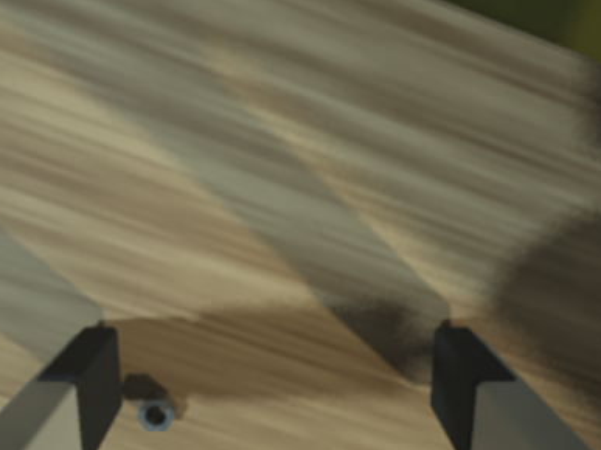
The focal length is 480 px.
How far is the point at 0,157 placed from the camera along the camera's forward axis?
0.123m

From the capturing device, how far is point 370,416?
0.143m

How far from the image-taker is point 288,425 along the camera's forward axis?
0.142m

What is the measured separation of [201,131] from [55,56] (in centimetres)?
4.2

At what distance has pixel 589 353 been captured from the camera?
143 millimetres

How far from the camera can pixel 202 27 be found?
0.394ft

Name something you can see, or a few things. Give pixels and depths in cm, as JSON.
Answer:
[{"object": "nut", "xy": [154, 419], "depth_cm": 13.7}]

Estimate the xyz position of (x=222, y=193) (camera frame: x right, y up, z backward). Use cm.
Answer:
(-2.1, 0.9, -12.8)

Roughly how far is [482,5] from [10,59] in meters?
0.930

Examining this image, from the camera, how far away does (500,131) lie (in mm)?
129

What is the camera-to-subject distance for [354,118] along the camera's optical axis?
0.415 feet

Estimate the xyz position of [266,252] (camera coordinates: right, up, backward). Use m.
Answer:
(-0.010, -0.007, -0.132)

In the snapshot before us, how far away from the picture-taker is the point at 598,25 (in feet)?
2.948
